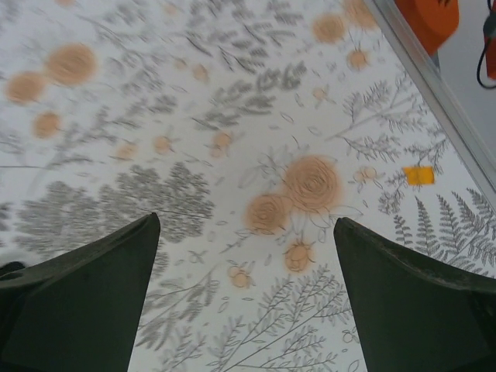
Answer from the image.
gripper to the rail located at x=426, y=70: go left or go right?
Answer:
Right.
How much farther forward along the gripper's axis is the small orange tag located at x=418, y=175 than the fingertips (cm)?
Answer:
Roughly 8.0 centimeters.
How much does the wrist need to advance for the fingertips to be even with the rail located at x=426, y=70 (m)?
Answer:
Roughly 0.174 meters.
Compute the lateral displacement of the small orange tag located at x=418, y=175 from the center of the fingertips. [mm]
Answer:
Right by 136 millimeters.
